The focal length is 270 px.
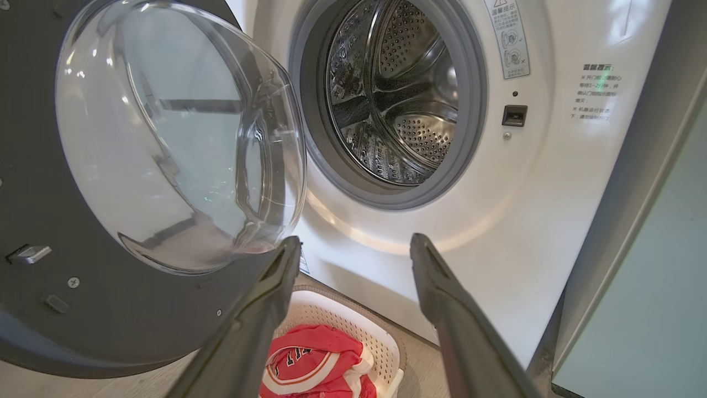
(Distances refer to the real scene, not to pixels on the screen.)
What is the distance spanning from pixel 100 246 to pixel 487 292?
1.520 feet

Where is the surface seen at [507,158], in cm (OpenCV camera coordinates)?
(18.5, -5.1, 31.8)

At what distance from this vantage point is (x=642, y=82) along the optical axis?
208 mm

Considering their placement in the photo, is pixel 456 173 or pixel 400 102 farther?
pixel 400 102

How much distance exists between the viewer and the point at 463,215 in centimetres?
39.1

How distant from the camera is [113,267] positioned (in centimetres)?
21.2

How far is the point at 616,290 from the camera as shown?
30.0 cm

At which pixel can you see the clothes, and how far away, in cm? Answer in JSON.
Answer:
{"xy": [315, 359], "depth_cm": 48.5}

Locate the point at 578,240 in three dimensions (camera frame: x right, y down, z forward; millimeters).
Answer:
(255, 45, 297)

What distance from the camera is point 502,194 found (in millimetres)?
339

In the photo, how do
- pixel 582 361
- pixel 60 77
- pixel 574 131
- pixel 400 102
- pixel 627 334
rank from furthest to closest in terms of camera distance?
pixel 400 102 → pixel 582 361 → pixel 627 334 → pixel 574 131 → pixel 60 77

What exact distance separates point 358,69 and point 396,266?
50.0cm

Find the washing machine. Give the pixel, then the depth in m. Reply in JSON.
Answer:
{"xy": [525, 194], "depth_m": 0.309}

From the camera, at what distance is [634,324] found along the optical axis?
0.304m

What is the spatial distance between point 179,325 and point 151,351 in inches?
1.25

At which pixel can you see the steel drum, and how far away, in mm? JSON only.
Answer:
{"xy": [397, 111], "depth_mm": 724}

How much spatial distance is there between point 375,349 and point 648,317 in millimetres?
392

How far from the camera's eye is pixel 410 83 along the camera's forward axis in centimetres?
67.3

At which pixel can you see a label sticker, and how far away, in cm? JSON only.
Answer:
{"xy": [507, 38], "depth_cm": 26.4}

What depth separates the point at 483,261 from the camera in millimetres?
386

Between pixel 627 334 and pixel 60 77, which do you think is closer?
pixel 60 77
